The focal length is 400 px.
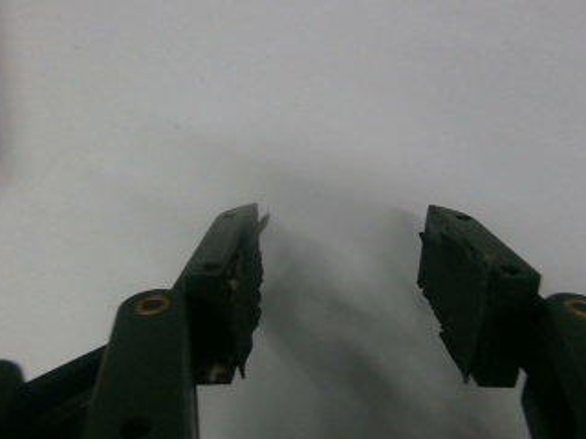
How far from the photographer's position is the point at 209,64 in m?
0.158

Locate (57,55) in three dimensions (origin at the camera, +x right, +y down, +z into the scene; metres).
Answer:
(-0.096, -0.067, 0.164)

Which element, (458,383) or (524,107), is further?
(524,107)

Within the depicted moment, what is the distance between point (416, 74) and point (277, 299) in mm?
102

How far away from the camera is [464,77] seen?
0.151m

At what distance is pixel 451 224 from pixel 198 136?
0.093 meters

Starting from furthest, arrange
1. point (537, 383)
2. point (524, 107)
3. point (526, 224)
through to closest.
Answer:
point (524, 107), point (526, 224), point (537, 383)

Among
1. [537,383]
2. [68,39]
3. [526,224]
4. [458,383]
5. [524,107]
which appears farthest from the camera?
[68,39]

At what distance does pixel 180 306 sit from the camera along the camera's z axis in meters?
0.066

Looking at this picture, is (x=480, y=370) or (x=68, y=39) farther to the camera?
(x=68, y=39)

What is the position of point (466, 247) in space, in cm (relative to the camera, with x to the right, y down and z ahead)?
(3.3, 0.5, 7.5)

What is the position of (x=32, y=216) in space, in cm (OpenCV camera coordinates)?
(-8.3, -0.1, 12.8)

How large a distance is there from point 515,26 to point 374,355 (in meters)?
0.150

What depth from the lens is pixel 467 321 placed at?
0.073 m

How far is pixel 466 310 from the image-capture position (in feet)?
0.240

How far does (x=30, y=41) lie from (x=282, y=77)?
0.109 m

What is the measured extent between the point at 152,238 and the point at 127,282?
0.015 meters

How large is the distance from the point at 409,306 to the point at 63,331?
0.313 ft

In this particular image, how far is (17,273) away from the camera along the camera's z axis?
0.389ft

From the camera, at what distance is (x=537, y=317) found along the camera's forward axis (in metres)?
0.065

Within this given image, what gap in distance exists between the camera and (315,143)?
13.8cm

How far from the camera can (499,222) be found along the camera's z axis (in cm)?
12.1

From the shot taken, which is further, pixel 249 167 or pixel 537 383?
pixel 249 167
